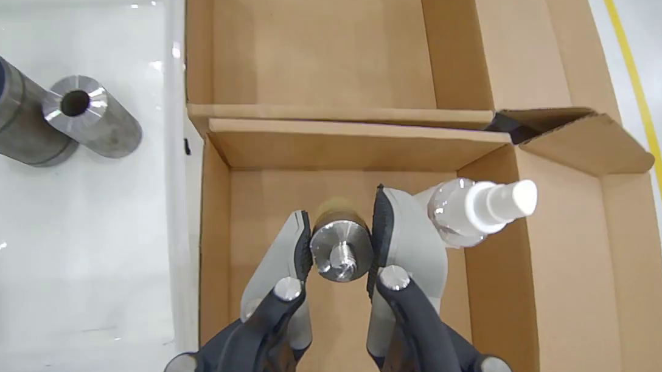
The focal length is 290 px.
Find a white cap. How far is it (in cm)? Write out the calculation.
Position in the image: (493, 205)
Edge pixels: (465, 208), (535, 205)
Size in the image = √((535 − 465)² + (208 − 205)²) = 70 px
Actual size ≈ 3.1 cm
Distance = focal length × actual size / size in the image = 290 × 3.1 / 70 = 12.8 cm
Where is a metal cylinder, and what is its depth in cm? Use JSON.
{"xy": [76, 104], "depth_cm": 17.6}
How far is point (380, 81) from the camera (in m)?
0.272
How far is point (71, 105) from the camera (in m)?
0.174
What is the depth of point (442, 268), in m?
0.098
